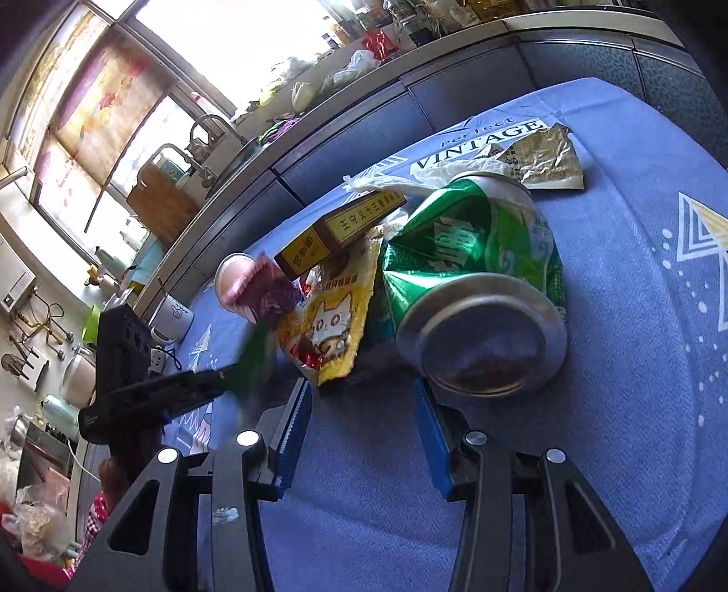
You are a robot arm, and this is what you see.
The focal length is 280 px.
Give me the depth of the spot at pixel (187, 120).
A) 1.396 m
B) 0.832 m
B)
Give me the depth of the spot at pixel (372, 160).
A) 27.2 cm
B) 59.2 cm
B)
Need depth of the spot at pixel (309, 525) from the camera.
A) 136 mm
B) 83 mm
A)
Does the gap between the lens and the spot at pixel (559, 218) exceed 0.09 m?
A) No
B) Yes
B)
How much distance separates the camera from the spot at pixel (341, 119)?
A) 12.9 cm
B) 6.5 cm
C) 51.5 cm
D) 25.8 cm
C)
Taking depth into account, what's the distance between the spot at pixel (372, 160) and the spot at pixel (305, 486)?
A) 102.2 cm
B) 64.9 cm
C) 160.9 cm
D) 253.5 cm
B)
